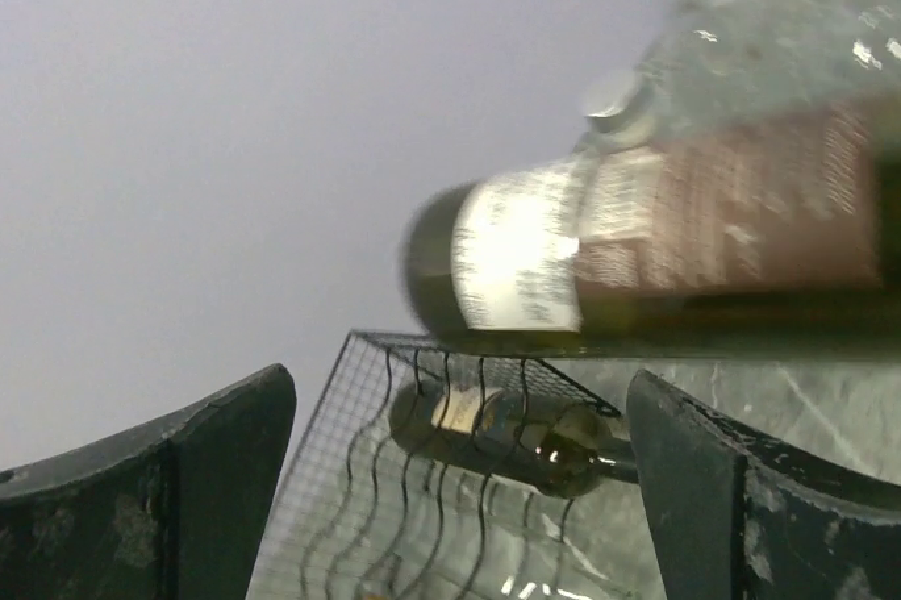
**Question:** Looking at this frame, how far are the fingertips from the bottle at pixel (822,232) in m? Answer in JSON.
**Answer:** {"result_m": 0.095}

